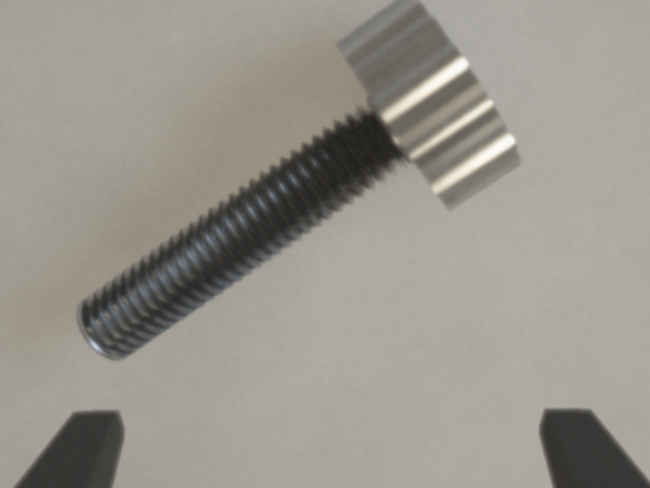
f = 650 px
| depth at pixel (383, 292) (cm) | 16.0 |
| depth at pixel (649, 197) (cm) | 15.2 |
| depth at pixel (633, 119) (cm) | 14.5 |
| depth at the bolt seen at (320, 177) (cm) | 12.1 |
